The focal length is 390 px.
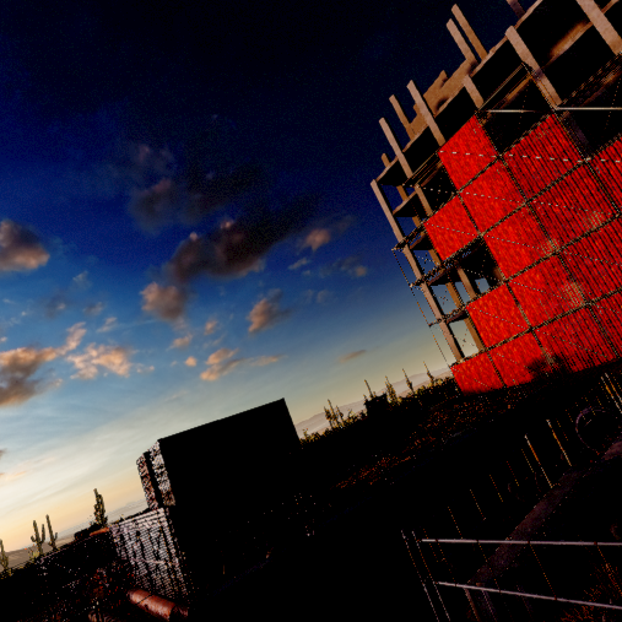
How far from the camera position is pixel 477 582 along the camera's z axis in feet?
15.3

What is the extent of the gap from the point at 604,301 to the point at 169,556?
88.0 feet

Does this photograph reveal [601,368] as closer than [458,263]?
Yes

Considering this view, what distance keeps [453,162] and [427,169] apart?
346 cm

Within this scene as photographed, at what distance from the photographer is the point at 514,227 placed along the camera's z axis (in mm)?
27510

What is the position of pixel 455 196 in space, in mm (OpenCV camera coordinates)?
(11558, -9029, 30905)

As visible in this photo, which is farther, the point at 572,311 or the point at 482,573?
the point at 572,311

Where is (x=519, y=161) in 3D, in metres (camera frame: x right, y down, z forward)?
(15.48, -11.05, 28.57)

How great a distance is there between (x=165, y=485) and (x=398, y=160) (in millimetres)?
33660

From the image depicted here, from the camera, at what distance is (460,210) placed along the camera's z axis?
30704 millimetres

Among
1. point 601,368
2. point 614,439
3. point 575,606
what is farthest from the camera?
point 601,368

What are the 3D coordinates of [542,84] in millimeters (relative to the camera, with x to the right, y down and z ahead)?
(15822, -15414, 26395)

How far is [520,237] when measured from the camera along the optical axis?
89.3 ft

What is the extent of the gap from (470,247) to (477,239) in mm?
1687

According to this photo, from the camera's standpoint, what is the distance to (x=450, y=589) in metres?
13.3

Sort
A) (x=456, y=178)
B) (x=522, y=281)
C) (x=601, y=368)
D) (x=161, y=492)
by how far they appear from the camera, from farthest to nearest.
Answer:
(x=456, y=178) > (x=522, y=281) > (x=601, y=368) > (x=161, y=492)

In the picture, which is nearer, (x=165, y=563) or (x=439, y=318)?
(x=165, y=563)

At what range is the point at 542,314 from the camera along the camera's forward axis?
2659 centimetres

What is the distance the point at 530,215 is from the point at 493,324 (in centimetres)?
855

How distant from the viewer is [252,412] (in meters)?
18.7

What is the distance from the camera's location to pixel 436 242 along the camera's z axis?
108 feet

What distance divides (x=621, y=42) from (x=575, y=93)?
3.53 m

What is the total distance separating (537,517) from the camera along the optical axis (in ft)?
18.6
